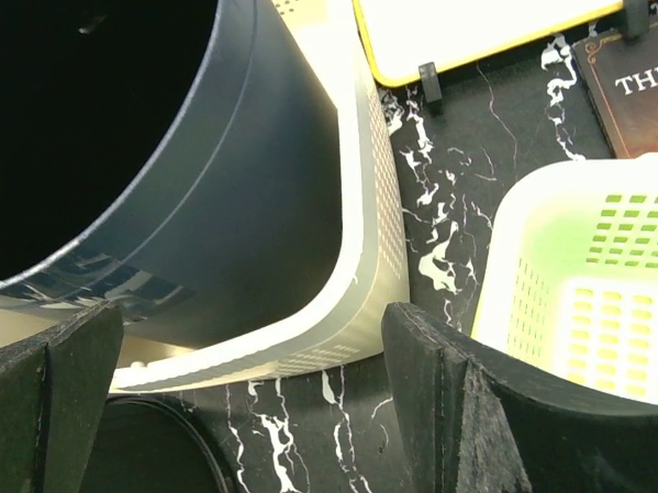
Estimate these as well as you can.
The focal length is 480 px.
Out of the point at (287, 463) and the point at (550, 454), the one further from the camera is the point at (287, 463).
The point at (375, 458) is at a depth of 36.0 centimeters.
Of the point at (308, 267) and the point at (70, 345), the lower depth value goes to the point at (70, 345).
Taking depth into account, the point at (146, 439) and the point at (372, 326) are 25.7 centimeters apart.
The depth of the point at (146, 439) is 41.2 centimeters.
